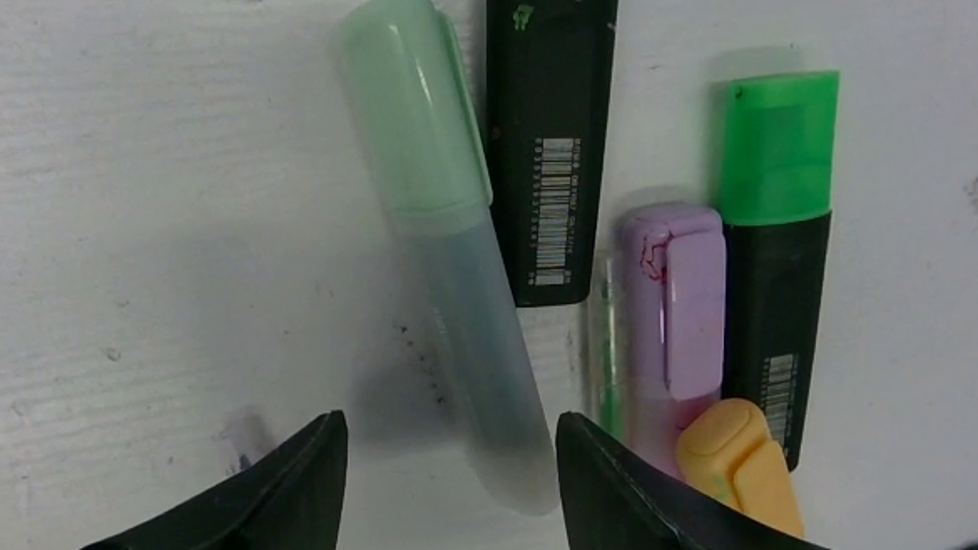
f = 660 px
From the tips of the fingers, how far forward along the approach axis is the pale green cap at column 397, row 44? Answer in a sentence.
The forward offset of the pale green cap at column 397, row 44 from the gripper's fingertips along the approach axis is 3.5 centimetres.
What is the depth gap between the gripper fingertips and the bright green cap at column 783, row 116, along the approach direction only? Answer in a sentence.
The forward offset of the bright green cap at column 783, row 116 from the gripper's fingertips along the approach axis is 4.6 centimetres.
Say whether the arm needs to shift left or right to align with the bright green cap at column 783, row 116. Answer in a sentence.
Relative to the gripper, the bright green cap at column 783, row 116 is on the right.
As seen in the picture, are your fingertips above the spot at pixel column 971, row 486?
Yes.
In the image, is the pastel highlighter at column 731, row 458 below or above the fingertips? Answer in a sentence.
In the image, the pastel highlighter at column 731, row 458 is below the fingertips.
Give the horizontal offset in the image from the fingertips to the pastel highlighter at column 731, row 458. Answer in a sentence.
Centering the tool tip on the pastel highlighter at column 731, row 458 calls for a sideways translation of 6.5 centimetres right.
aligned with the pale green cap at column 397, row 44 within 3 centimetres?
No.
